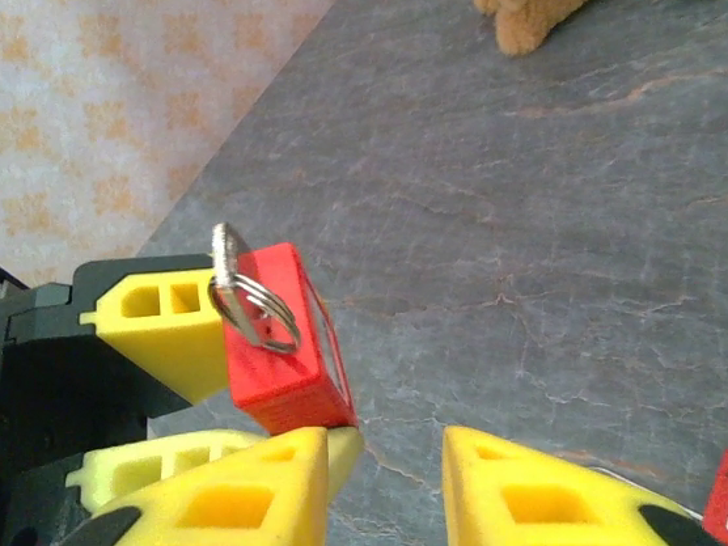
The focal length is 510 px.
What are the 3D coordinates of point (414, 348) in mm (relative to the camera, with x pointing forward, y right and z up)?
(354, 35, -52)

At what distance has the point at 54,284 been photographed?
0.483 feet

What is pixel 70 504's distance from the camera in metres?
0.116

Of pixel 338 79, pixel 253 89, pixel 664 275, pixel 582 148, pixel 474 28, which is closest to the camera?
pixel 664 275

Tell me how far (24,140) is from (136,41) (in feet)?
0.560

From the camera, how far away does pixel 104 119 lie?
616 millimetres

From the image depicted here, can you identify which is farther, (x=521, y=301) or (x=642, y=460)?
(x=521, y=301)

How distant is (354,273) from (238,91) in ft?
1.379

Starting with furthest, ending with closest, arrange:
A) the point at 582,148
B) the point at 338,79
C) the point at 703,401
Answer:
the point at 338,79
the point at 582,148
the point at 703,401

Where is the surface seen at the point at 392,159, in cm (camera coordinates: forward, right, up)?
(46.0, 2.6, 10.3)

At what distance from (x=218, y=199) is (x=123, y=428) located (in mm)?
439

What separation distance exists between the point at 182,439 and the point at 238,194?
1.534ft

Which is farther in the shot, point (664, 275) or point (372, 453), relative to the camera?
point (372, 453)

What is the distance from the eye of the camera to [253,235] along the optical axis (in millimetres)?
515

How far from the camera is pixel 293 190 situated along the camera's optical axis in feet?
1.688

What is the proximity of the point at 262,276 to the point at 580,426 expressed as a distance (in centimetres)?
22.2

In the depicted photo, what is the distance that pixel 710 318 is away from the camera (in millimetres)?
265

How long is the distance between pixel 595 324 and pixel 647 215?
0.257 feet

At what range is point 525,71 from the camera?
1.391 feet

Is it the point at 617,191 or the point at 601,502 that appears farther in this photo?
the point at 617,191

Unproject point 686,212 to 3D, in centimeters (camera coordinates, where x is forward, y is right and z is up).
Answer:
(29.7, 19.4, 3.6)

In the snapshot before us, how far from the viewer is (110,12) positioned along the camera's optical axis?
1.906 feet

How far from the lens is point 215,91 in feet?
2.260
